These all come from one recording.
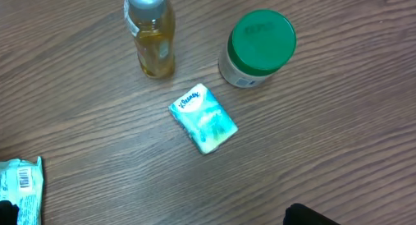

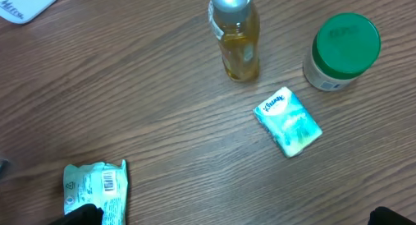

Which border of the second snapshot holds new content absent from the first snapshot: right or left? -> left
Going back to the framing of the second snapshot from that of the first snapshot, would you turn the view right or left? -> left
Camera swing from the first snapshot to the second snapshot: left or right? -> left
